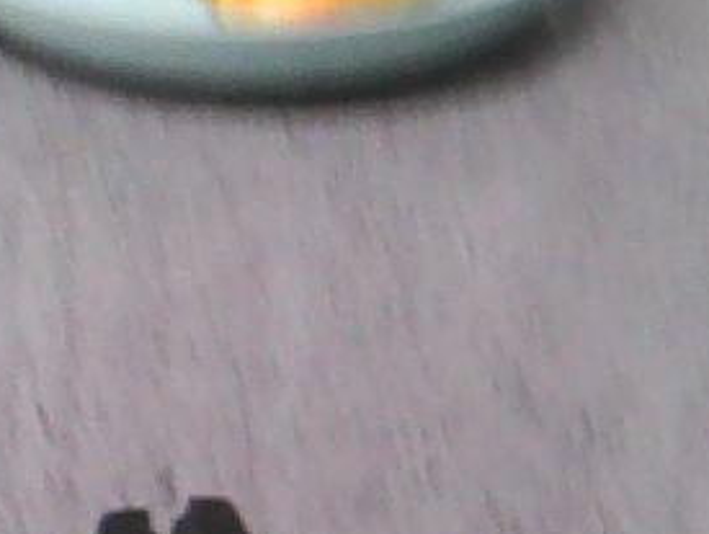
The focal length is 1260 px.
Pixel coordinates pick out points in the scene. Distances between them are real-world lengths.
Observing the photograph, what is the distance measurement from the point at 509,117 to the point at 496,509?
0.142 m

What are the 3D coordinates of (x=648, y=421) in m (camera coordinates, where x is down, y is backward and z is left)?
(0.027, -0.232, -0.051)

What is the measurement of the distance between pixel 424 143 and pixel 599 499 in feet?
0.402

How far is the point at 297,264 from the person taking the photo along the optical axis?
267 mm

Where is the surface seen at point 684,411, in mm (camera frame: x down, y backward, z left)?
(25, -235, -58)

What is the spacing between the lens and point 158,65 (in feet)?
1.035

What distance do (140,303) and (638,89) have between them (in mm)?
159

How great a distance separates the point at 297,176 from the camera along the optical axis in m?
0.298

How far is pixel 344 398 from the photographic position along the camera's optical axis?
231 millimetres

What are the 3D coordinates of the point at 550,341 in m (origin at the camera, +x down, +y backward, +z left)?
(0.014, -0.250, -0.037)

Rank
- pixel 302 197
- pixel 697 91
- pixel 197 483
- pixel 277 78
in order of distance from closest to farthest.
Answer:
pixel 197 483 → pixel 302 197 → pixel 277 78 → pixel 697 91

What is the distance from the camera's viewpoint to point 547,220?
28.7 cm

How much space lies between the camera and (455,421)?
228 mm

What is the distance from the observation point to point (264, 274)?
262 millimetres

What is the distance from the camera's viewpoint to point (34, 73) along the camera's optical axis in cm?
33.7

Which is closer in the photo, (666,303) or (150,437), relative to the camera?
(150,437)

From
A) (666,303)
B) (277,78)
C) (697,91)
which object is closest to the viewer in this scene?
(666,303)

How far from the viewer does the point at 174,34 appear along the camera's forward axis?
30.5cm

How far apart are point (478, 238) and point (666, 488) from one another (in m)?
0.079

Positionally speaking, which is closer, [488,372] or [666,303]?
[488,372]

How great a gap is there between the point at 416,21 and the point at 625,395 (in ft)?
0.386

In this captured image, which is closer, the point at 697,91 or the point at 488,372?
the point at 488,372

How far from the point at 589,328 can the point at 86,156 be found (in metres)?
0.125
